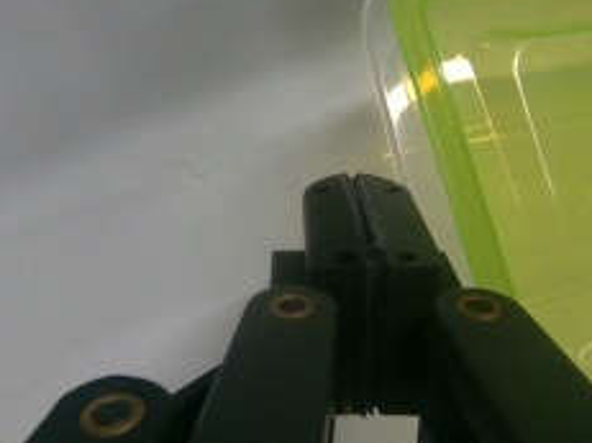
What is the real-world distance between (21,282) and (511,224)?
4.87 inches

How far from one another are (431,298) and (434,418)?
17mm

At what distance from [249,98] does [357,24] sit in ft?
0.128

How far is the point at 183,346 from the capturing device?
12.2 centimetres

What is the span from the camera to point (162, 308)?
0.402 ft

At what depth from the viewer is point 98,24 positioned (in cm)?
13.7

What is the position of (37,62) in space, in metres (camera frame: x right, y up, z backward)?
(-0.060, 0.037, -0.131)

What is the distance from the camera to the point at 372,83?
150 mm

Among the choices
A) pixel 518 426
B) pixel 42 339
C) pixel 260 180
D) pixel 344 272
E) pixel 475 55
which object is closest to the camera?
pixel 518 426

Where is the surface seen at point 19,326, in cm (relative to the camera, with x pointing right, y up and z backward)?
(-5.7, -2.2, -11.6)

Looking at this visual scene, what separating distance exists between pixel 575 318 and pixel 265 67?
11.1 centimetres

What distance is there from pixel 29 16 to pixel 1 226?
5.1 centimetres

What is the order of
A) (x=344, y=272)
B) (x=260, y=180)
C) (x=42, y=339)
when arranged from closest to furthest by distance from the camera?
(x=344, y=272) < (x=42, y=339) < (x=260, y=180)

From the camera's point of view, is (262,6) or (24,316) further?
(262,6)

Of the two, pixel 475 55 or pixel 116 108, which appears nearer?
pixel 116 108

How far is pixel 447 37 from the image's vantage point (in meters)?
0.161

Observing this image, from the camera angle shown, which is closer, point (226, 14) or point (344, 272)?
point (344, 272)

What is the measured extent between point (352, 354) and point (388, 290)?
11mm

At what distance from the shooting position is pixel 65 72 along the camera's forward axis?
132 mm

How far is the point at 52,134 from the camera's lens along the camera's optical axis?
0.419ft

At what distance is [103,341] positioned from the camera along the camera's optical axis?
0.118m

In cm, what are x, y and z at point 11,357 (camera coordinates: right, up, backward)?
(-5.8, -2.8, -11.4)

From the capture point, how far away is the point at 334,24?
0.153 metres
